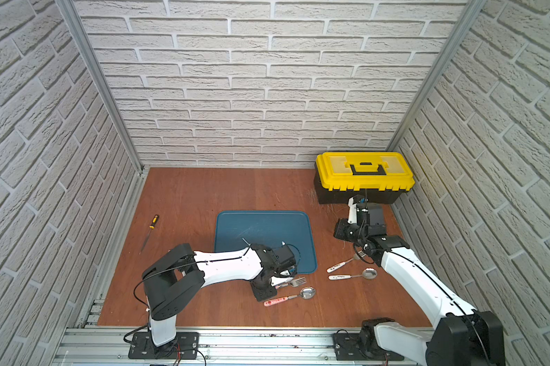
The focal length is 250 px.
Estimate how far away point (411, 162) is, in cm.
103.5
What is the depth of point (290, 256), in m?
0.692
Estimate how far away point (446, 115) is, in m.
0.851
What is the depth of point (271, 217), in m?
1.044
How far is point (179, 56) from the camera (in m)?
0.864
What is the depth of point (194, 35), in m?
0.813
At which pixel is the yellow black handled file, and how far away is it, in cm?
(154, 220), 103.1 cm
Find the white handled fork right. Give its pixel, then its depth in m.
(330, 269), 0.902 m
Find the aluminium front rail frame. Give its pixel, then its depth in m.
(231, 363), 0.734 m
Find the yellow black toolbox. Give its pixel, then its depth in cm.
(339, 177), 97.2 cm
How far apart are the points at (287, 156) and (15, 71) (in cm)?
97.4
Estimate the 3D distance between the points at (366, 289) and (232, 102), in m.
0.847
